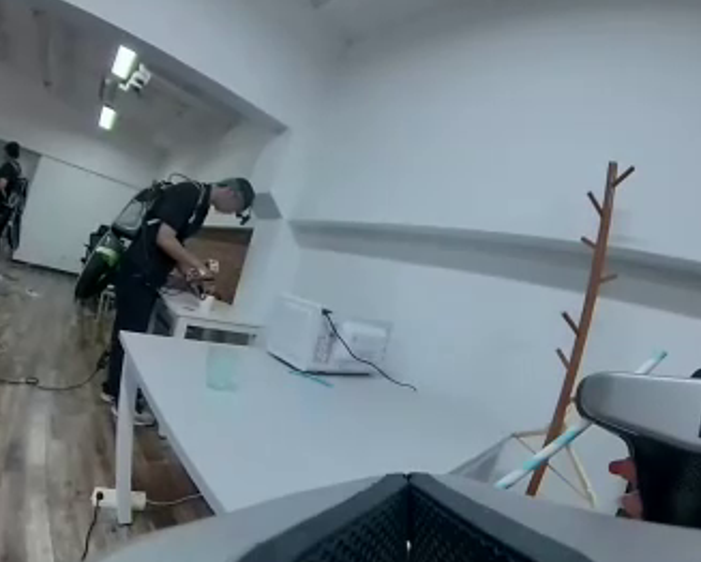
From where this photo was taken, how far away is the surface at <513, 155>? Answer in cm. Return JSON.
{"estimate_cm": 127}
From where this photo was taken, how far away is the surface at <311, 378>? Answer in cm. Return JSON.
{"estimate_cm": 111}
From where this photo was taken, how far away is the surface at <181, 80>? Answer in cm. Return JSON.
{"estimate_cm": 325}
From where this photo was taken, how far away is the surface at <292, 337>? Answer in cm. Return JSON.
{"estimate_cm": 119}
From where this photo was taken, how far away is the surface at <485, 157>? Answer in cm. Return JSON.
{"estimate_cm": 136}
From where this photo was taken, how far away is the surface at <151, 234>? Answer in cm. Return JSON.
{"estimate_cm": 173}
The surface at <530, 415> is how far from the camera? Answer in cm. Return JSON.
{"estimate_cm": 105}
